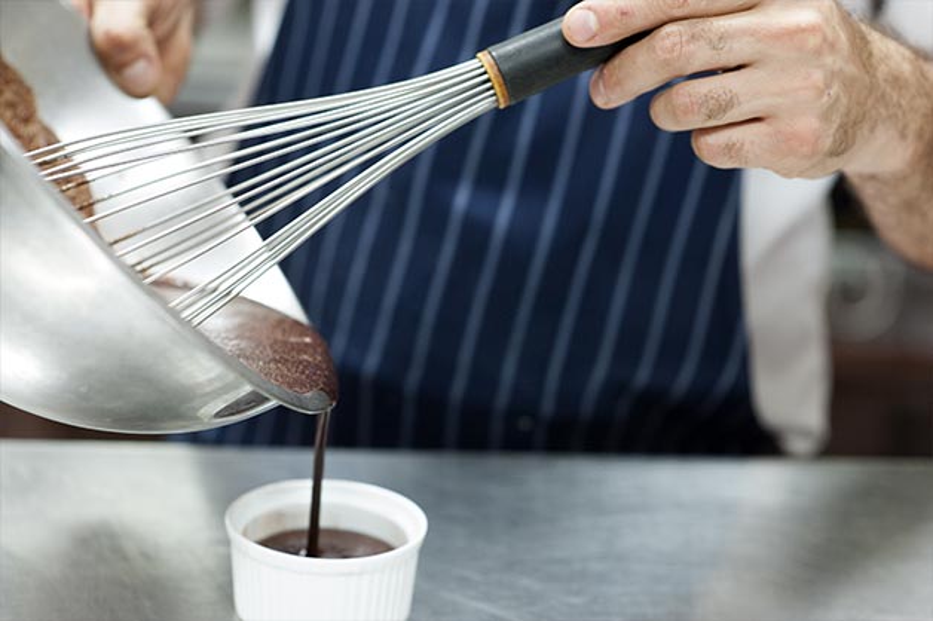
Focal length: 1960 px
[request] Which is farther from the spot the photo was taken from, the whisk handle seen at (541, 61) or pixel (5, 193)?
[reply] whisk handle seen at (541, 61)
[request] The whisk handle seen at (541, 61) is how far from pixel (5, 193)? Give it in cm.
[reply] 24.9
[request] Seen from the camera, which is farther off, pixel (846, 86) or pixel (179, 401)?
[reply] pixel (846, 86)
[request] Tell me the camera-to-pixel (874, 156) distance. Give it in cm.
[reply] 96.5
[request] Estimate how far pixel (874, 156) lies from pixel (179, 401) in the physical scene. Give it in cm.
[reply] 39.0
